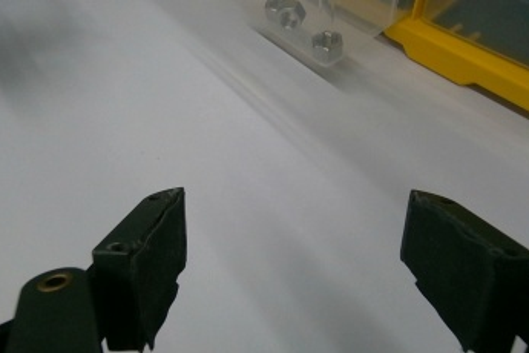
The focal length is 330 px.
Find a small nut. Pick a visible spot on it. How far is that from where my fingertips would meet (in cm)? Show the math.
Where the fingertips would meet: at (288, 203), depth: about 11.2 cm
Small nut: at (328, 40), depth: about 24.1 cm
Forward = object depth - fingertip depth = 24.1 - 11.2 = 12.9 cm
Right of the fingertips: about 4.0 cm
Down from the fingertips: about -11.0 cm
Total distance = sqrt(forward^2 + right^2 + down^2) = sqrt(12.9^2 + 4.0^2 + (-11.0)^2) = 17.4 cm
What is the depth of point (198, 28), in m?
0.335
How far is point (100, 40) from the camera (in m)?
0.353
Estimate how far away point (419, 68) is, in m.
0.262
